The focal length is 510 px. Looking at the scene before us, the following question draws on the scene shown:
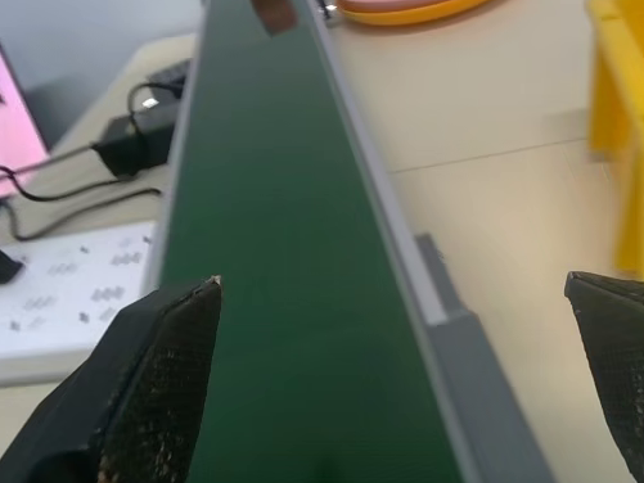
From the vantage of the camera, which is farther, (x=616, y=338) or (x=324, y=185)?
(x=324, y=185)

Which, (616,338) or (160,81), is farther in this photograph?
(160,81)

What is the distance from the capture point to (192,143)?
0.906ft

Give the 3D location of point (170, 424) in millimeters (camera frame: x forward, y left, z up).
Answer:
(75, 22, -27)

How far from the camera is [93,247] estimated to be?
310 millimetres

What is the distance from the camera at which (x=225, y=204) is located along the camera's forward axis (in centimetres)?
22.0

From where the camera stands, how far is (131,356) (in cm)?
6.9

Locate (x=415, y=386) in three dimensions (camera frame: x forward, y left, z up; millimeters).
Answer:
(129, -24, -37)

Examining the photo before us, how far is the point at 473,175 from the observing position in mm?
285

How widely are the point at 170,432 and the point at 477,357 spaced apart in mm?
81

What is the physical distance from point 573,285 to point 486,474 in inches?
1.80

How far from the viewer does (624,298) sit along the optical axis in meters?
0.077

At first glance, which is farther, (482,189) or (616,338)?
(482,189)

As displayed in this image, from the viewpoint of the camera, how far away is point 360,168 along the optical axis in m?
0.209

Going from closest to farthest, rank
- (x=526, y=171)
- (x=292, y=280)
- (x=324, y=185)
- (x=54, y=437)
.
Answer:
1. (x=54, y=437)
2. (x=292, y=280)
3. (x=324, y=185)
4. (x=526, y=171)

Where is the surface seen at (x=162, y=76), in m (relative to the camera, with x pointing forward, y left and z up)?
(0.494, 0.152, 0.158)

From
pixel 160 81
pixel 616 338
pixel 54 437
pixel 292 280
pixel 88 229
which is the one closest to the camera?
pixel 54 437

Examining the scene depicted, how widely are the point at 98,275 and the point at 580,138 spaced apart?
28.2 centimetres

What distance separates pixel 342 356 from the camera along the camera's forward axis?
0.466 ft

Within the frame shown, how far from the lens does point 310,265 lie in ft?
0.575

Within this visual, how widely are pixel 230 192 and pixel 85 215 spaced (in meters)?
0.215

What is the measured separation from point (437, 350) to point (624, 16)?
206 mm

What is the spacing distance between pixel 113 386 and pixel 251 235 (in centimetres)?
13.5
